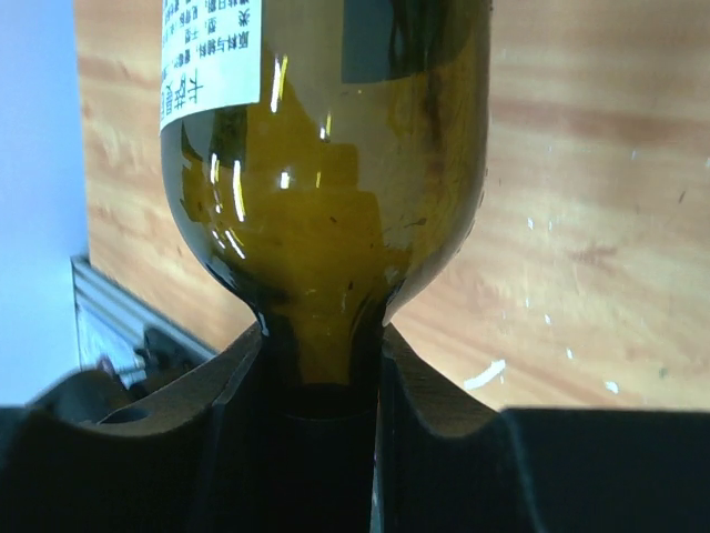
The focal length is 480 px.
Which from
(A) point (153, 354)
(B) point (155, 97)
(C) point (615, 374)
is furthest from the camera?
(A) point (153, 354)

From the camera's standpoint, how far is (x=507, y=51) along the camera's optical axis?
0.254m

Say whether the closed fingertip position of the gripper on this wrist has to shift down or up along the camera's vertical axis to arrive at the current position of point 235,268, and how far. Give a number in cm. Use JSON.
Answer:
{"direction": "up", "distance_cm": 1.8}

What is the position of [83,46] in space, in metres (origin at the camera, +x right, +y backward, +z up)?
(-0.311, -0.534, 0.253)

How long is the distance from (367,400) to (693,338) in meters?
0.199

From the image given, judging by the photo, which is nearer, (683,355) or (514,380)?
(683,355)

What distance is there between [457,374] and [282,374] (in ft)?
0.749

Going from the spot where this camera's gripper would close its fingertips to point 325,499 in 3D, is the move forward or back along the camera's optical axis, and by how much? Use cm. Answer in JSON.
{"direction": "back", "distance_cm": 4.2}

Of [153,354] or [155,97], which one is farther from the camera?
[153,354]

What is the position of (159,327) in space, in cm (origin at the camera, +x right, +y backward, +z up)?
(-22.9, -55.0, -7.0)

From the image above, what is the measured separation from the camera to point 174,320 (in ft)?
1.738

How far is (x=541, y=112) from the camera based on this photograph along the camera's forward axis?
0.250 m

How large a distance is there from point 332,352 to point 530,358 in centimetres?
21.1

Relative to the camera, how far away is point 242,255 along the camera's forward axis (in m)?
0.095

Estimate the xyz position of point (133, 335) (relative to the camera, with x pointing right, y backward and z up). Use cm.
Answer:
(-28.1, -59.7, -8.8)

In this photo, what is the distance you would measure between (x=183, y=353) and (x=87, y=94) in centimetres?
32.7

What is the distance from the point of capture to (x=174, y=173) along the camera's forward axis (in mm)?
97

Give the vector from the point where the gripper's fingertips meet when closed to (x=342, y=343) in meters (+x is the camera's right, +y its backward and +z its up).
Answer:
(0.007, 0.047, 0.002)

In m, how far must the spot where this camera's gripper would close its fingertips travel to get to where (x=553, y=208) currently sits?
0.165

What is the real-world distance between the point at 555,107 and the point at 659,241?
0.273ft

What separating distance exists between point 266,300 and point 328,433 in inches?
1.28

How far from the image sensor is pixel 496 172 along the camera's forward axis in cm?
27.1

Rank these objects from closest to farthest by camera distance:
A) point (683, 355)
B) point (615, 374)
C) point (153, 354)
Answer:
point (683, 355) < point (615, 374) < point (153, 354)

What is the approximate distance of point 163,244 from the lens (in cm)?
51.0

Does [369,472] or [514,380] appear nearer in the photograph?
[369,472]

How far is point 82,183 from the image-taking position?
25.34 inches

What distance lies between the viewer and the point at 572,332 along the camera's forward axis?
0.263 m
